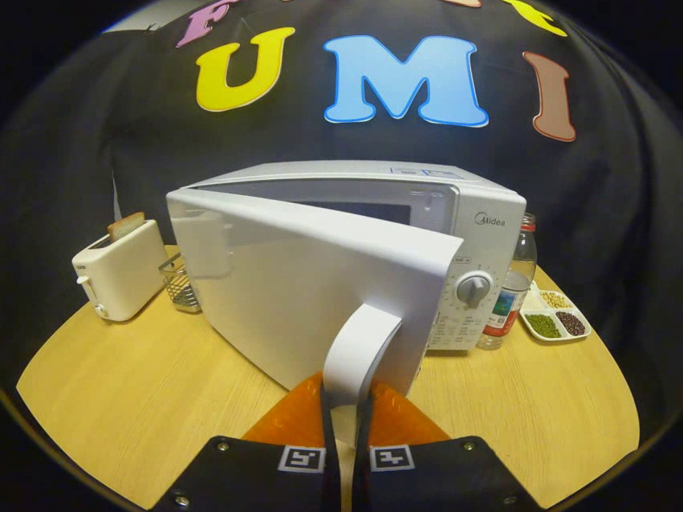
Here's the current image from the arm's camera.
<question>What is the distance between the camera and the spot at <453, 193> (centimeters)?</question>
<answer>20.9</answer>
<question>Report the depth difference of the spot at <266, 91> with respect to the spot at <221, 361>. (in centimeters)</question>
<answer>19.9</answer>
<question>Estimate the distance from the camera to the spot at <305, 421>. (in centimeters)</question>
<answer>8.4</answer>
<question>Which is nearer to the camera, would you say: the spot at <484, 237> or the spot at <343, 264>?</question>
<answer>spot at <343, 264></answer>
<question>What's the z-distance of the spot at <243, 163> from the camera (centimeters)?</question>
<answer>61.1</answer>
